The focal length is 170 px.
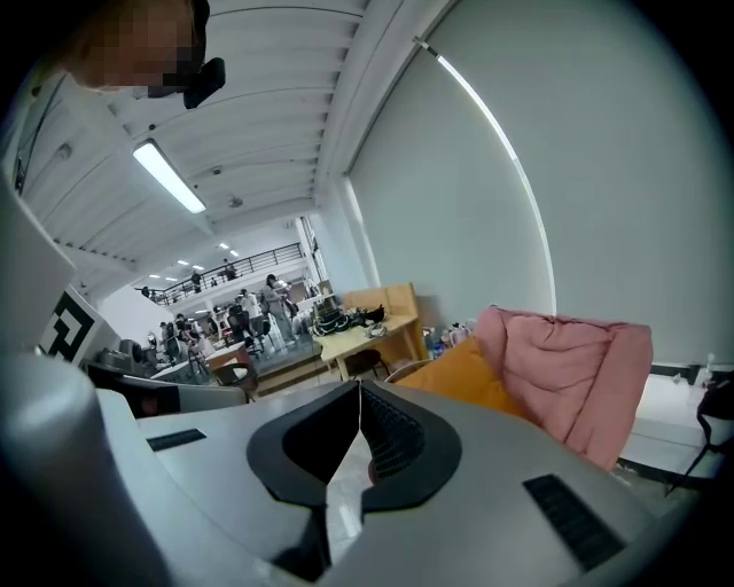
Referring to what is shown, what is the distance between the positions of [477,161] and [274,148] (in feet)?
6.213

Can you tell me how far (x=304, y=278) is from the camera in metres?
4.052

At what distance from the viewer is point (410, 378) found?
23.90 inches

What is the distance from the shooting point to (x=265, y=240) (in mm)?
3617

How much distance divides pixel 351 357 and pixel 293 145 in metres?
2.249

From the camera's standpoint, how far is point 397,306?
5.043 feet

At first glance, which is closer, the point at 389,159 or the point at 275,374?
the point at 389,159

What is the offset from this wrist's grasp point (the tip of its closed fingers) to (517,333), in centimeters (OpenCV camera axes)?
(54.2, 8.1, 39.1)

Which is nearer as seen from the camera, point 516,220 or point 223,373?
point 516,220

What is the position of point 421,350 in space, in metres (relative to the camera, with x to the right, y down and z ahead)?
(0.438, 0.449, 1.348)

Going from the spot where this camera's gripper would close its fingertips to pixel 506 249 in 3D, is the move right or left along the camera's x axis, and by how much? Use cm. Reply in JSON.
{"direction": "right", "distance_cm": 76.9}

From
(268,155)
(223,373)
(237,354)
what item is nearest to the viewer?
(268,155)

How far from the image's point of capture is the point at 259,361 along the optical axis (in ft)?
8.739

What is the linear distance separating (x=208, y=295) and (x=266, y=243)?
1.921m

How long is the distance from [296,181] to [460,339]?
2.715m

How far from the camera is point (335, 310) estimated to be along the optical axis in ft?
5.920

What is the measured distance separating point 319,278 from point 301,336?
4.373 feet

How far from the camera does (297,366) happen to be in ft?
7.679

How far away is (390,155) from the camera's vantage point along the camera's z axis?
4.016ft

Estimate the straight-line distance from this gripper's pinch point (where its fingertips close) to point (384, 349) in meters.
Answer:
1.984

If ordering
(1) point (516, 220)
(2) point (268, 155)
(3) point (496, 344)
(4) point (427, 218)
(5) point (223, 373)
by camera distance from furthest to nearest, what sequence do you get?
1. (5) point (223, 373)
2. (2) point (268, 155)
3. (4) point (427, 218)
4. (1) point (516, 220)
5. (3) point (496, 344)

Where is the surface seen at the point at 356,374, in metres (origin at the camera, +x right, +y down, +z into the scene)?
(-0.098, 0.666, 1.385)

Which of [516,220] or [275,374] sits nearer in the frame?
[516,220]

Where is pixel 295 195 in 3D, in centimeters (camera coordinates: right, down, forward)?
(-115.0, -159.0, 241.8)

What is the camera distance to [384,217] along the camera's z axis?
1609mm

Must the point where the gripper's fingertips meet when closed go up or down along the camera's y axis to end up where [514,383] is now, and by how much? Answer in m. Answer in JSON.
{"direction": "down", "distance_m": 0.260}

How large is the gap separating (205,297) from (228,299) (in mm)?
629
